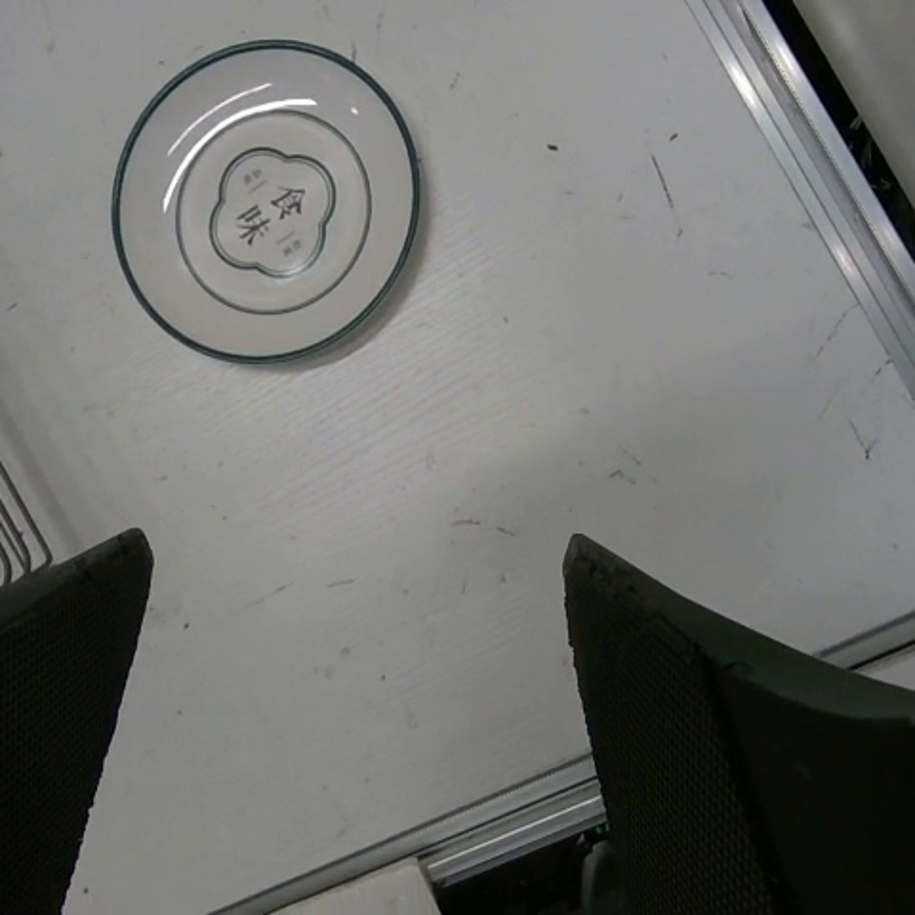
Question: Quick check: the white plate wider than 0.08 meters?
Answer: yep

